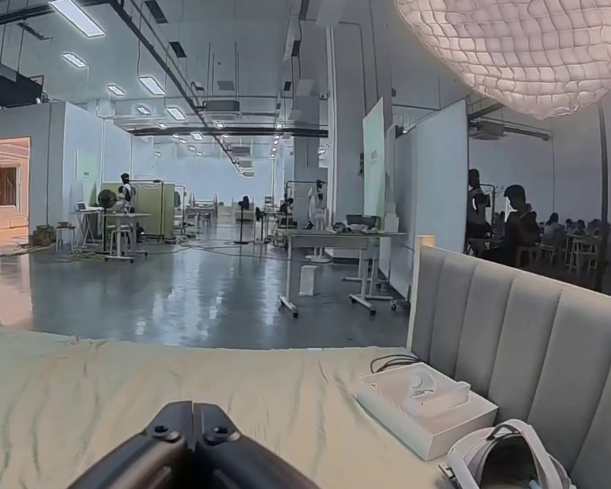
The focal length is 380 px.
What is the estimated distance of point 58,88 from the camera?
6.445 metres

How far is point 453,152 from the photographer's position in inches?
114.11

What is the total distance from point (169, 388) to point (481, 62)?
131.1cm

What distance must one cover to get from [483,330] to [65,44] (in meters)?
8.346

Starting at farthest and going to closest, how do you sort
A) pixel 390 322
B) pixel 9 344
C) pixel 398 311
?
pixel 398 311
pixel 390 322
pixel 9 344

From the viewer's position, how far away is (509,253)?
3982 mm

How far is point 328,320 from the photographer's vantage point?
3.299 metres

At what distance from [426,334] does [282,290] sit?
323.5cm

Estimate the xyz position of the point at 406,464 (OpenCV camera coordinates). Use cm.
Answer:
(22.0, 41.1, 66.3)

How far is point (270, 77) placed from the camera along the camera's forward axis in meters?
7.904

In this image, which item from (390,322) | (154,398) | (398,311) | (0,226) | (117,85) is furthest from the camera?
(117,85)

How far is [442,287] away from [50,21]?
783.5cm

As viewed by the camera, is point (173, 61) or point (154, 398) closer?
point (154, 398)

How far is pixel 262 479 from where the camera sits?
7.2cm

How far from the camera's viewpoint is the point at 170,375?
3.121ft

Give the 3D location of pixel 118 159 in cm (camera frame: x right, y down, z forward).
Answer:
(-365.4, -174.0, 688.3)

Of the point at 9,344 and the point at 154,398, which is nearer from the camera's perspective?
the point at 154,398

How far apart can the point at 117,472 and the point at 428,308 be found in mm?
1196

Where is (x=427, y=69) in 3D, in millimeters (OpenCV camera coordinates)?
(2474, -3200, 6712)

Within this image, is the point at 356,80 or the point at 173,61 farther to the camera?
the point at 173,61

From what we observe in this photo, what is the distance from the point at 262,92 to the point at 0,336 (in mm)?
7792

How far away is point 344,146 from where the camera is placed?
6135 millimetres

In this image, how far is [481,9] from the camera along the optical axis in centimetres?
93.2
